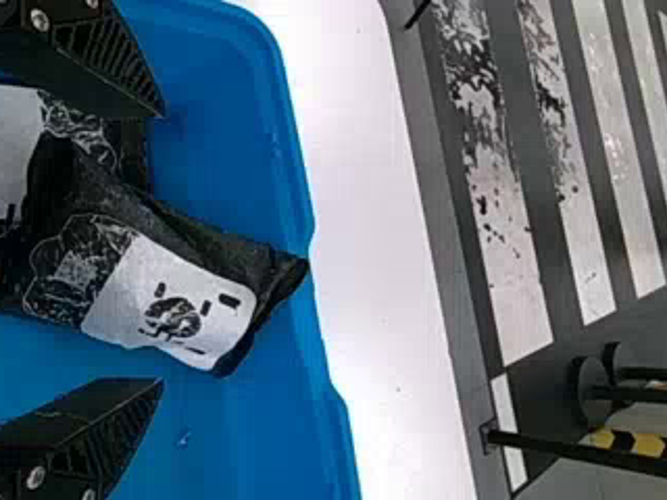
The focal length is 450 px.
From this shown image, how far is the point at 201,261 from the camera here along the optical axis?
21.2 centimetres

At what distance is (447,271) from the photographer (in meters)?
1.604

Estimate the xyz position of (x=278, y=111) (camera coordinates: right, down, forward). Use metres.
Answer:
(-0.028, -0.071, 0.231)

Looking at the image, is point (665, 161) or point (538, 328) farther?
point (665, 161)

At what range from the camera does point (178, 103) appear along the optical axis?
0.855ft

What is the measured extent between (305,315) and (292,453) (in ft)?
0.240

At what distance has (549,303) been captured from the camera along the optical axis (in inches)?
79.24

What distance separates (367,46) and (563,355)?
6.655 feet

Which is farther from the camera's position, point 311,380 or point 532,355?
point 532,355

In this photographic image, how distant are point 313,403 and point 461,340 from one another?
57.88 inches

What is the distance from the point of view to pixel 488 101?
1959 mm

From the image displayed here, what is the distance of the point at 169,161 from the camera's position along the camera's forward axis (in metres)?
0.268

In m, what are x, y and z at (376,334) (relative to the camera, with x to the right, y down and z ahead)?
(0.033, 0.064, 0.344)

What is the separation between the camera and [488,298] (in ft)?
5.697

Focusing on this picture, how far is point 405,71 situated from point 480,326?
973mm

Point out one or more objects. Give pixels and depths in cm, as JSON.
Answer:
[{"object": "white label", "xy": [121, 303], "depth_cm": 19.5}]

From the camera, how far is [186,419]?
24.9cm

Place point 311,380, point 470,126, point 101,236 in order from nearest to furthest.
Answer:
point 101,236 → point 311,380 → point 470,126
